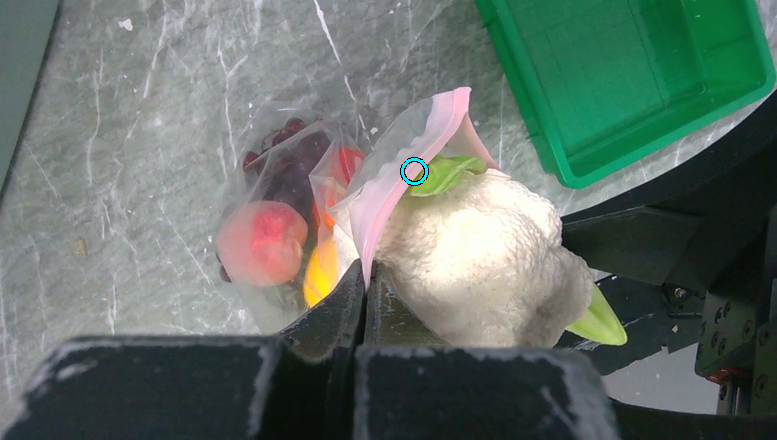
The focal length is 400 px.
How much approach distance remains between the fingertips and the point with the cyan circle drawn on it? about 2.0 cm
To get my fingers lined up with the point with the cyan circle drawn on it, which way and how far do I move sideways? right: 1.5 cm
